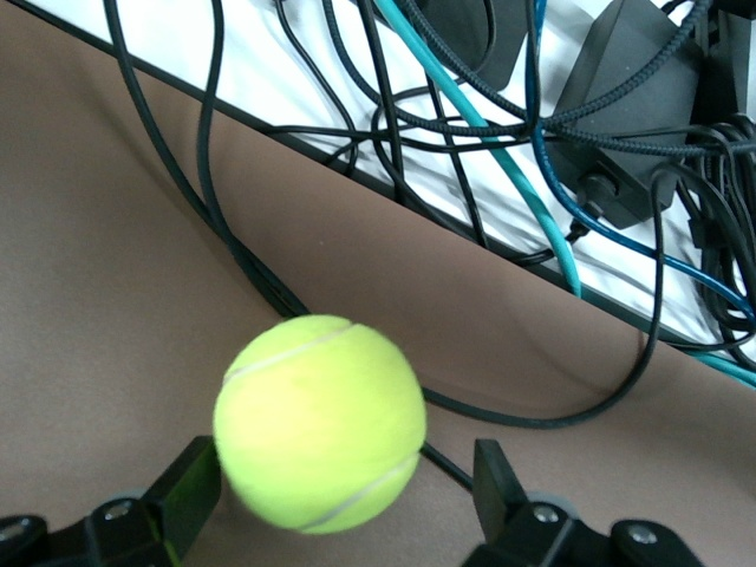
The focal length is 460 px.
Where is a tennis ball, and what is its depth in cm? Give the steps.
Pixel: (319, 418)
Edges: (283, 527), (354, 324)
Size in the image = √((354 - 283)² + (527 - 324)²) = 215 px
True size ≈ 6.2 cm
Depth = focal length × true size / size in the image = 460 × 6.2 / 215 = 13.3 cm
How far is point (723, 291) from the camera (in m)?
0.28
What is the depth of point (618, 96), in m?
0.20
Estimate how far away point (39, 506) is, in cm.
14.0
